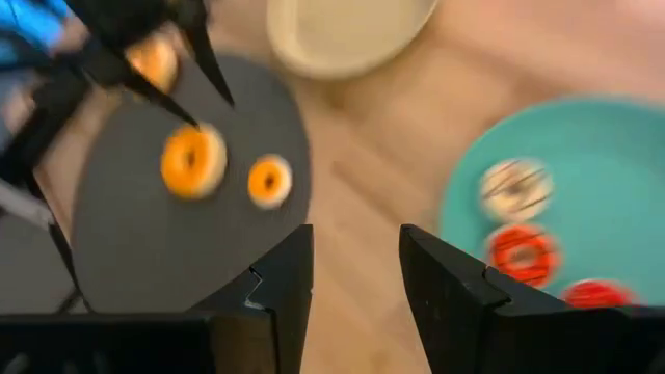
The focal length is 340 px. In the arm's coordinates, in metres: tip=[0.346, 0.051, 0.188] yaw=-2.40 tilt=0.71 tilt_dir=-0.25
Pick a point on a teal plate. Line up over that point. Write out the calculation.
Teal plate: at (603, 136)
Going straight down, the gripper lands at: (443, 253)
Error right in the picture: about 0.121 m
Error up in the picture: about 0.085 m
Picture right, in the arm's axes = (cos(yaw), sin(yaw)) = (cos(-2.40), sin(-2.40)) = (-0.737, -0.675)
Picture up, in the arm's axes = (-sin(yaw), cos(yaw)) = (0.675, -0.737)
Move = error right * picture right + error up * picture up = 0.121 * (-0.737, -0.675) + 0.085 * (0.675, -0.737) = (-0.032, -0.144) m
Target = tip + move = (0.346, 0.051) + (-0.032, -0.144) = (0.314, -0.093) m
Length of the move = sqrt((-0.032)^2 + (-0.144)^2) = 0.148 m
Lined up before moving (within 0.02 m)? 0.148 >= 0.02, so no
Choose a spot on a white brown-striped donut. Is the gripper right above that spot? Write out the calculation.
White brown-striped donut: at (516, 187)
Going straight down, the gripper lands at: (443, 253)
Error right in the picture: about 0.058 m
Error up in the picture: about 0.047 m
Picture right, in the arm's axes = (cos(yaw), sin(yaw)) = (cos(-2.40), sin(-2.40)) = (-0.737, -0.675)
Picture up, in the arm's axes = (-sin(yaw), cos(yaw)) = (0.675, -0.737)
Move = error right * picture right + error up * picture up = 0.058 * (-0.737, -0.675) + 0.047 * (0.675, -0.737) = (-0.011, -0.074) m
Target = tip + move = (0.346, 0.051) + (-0.011, -0.074) = (0.335, -0.023) m
Length of the move = sqrt((-0.011)^2 + (-0.074)^2) = 0.075 m
Lined up (within 0.02 m)? 0.075 >= 0.02, so no
